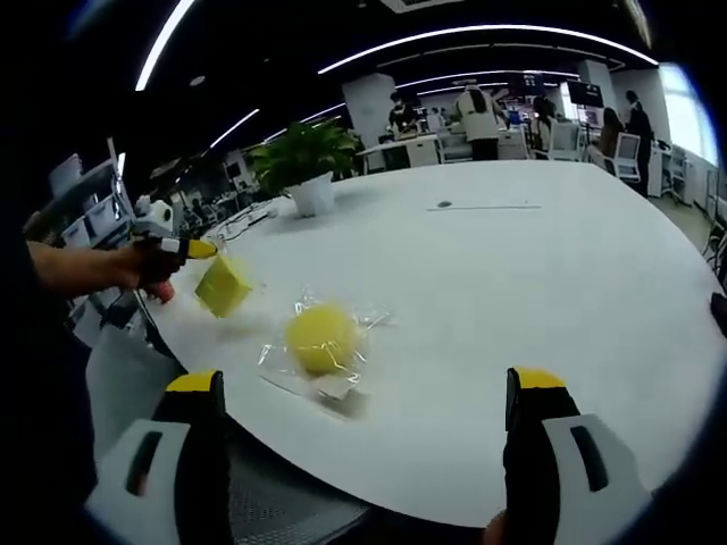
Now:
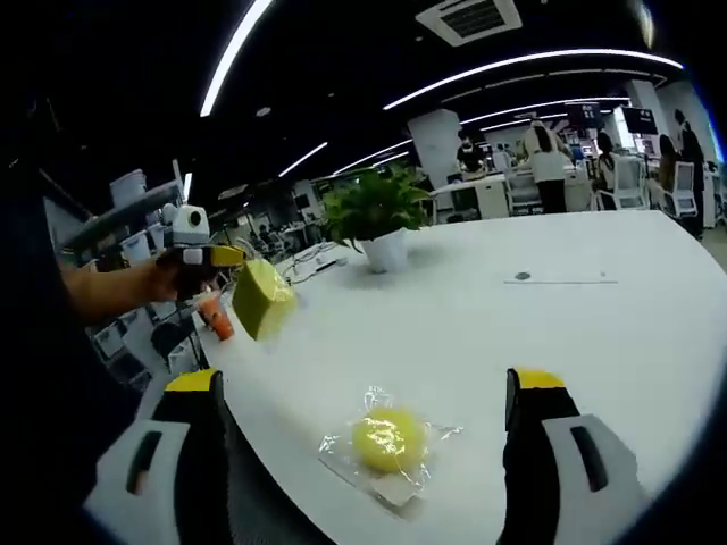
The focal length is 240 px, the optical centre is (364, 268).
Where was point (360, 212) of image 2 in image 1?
[289, 159]
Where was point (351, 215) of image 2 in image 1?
[280, 162]
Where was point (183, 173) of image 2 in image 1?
[117, 152]
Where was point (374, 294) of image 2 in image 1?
[303, 233]
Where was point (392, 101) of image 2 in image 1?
[327, 65]
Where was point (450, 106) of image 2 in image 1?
[386, 70]
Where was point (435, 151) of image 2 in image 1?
[368, 115]
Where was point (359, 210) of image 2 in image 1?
[288, 158]
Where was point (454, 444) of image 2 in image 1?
[388, 337]
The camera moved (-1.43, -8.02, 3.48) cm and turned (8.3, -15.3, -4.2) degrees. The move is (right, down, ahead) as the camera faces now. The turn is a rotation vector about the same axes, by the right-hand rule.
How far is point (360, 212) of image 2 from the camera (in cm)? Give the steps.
Match in image 1: (289, 159)
Lens distortion: too large to triangulate
Depth ~ 72.2 cm
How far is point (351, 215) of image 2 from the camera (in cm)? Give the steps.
Match in image 1: (280, 162)
Lens distortion: too large to triangulate
Depth ~ 72.7 cm
